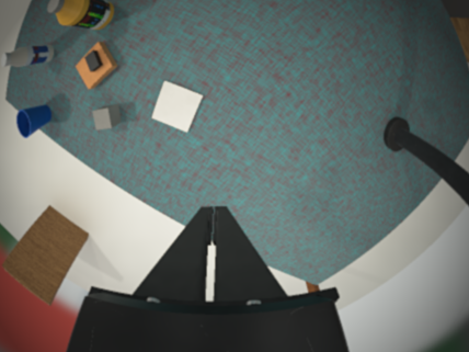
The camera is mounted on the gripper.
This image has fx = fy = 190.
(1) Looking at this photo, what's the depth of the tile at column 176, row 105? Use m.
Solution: 0.351 metres.
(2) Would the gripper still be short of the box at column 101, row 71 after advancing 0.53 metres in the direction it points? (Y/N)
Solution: N.
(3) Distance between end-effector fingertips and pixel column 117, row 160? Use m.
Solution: 0.398 metres.
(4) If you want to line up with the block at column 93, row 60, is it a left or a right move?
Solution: Left.
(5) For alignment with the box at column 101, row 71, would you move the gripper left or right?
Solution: Left.
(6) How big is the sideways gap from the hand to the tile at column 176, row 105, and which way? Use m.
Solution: 0.085 metres left.
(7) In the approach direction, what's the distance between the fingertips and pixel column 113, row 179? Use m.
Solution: 0.291 metres.
